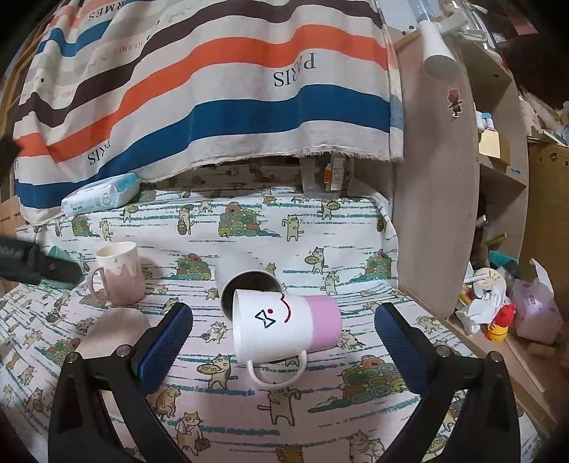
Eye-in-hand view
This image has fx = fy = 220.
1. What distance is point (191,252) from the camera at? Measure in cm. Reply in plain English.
Roughly 38.4 cm from the viewpoint.
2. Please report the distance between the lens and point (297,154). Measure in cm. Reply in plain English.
I'd estimate 36.4 cm.
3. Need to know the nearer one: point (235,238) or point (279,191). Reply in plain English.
It's point (235,238).
